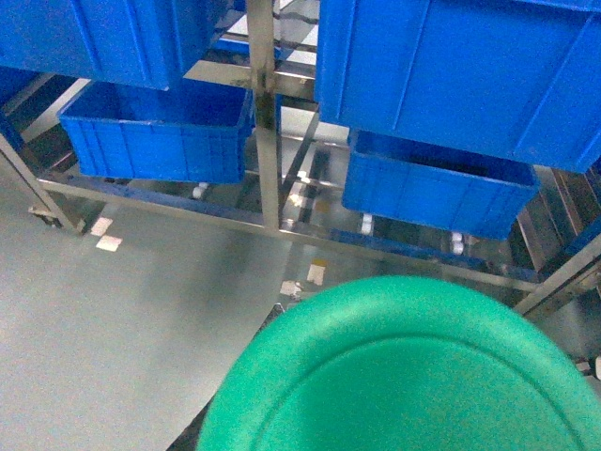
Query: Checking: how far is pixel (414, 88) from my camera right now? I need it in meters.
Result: 0.398 meters.
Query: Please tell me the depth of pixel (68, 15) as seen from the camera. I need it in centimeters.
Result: 42.0 centimeters.
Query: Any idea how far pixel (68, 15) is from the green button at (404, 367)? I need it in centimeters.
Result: 52.4 centimeters.
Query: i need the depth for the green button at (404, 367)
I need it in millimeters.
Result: 85 millimeters.
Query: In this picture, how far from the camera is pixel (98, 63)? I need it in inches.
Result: 18.1 inches.
